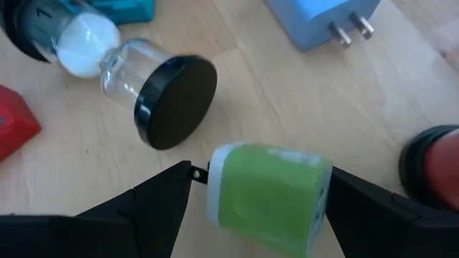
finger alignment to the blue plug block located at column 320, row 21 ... Right 3.3 cm and up 6.8 cm
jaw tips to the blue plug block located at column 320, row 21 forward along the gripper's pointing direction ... 2.8 cm
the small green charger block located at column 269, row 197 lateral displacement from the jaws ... Right 0.2 cm
